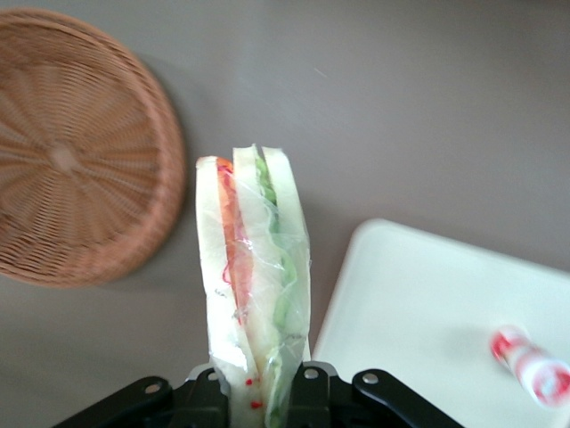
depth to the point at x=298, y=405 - 9.1 cm
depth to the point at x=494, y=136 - 42.1 cm
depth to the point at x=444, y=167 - 42.8 cm
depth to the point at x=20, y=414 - 48.9 cm
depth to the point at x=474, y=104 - 41.4 cm
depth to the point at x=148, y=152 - 41.1 cm
